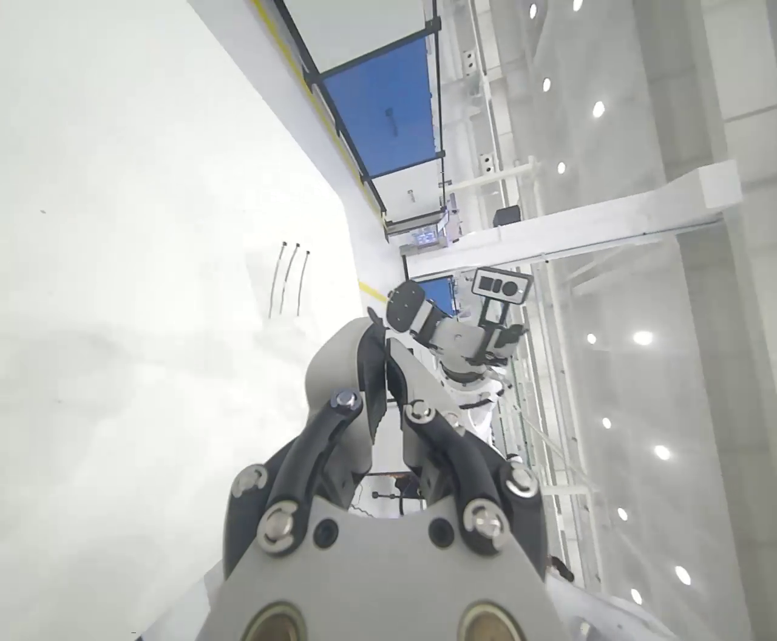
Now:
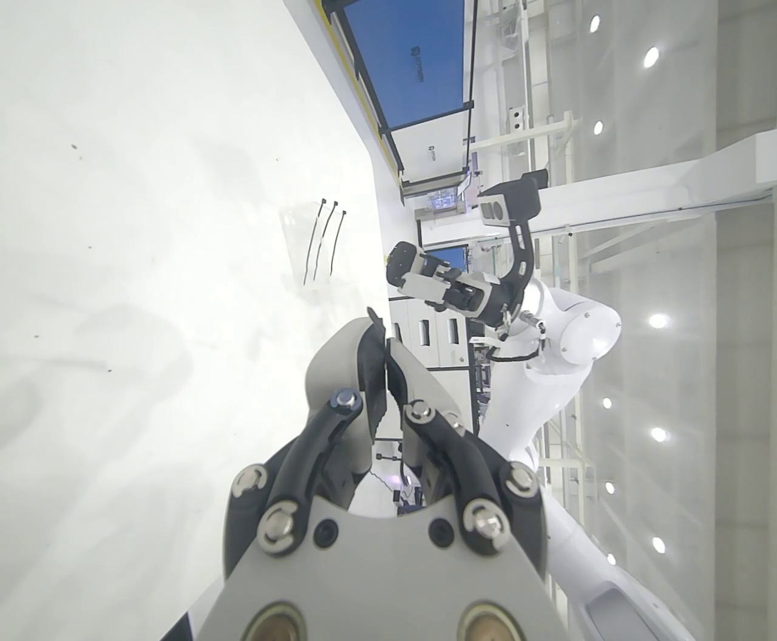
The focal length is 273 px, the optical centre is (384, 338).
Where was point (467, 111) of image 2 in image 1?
[440, 160]
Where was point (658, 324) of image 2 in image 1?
[644, 341]
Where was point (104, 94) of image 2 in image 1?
[73, 168]
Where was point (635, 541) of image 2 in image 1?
[658, 573]
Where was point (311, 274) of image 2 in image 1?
[276, 309]
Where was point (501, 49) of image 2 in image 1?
[468, 107]
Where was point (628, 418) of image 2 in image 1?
[629, 437]
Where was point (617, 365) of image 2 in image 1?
[609, 383]
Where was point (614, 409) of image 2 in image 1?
[614, 429]
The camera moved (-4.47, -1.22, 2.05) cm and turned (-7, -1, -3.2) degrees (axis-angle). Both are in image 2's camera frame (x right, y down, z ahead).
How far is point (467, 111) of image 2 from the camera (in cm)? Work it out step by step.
In image 1: (440, 160)
Lens distortion: small
With the camera's turn undone = (440, 160) rotated by (7, 1, 3.2) degrees = (462, 111)
Parallax in x = 462 - 467 = -5 px, too small to triangulate
Depth by eye ≈ 253.7 cm
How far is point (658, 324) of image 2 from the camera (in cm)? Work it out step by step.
In image 1: (644, 341)
Lens distortion: small
With the camera's turn undone = (644, 341) rotated by (7, 1, 3.2) degrees = (654, 322)
Parallax in x = 654 - 658 = -4 px, too small to triangulate
Depth by eye ≈ 301.0 cm
